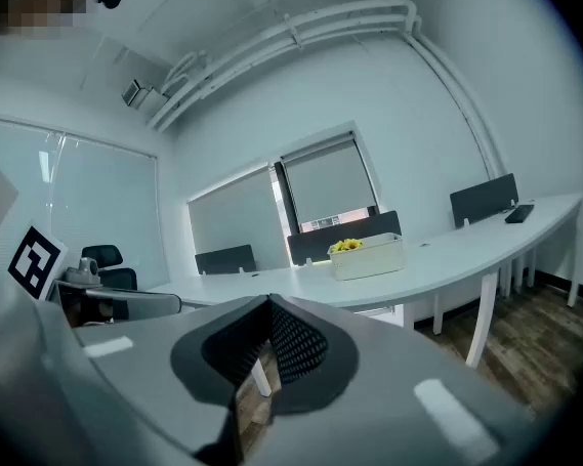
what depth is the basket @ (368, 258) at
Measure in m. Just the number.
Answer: 0.67
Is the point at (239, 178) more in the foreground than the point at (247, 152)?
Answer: Nope
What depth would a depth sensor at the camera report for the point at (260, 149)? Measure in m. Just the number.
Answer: 1.26
